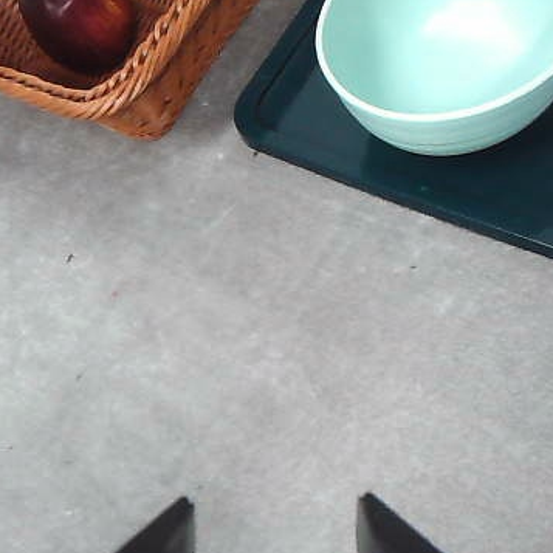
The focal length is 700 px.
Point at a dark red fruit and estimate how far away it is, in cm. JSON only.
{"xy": [82, 16], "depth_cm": 40.8}
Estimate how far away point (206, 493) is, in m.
0.318
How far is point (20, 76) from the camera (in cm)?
38.1
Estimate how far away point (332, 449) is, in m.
0.307
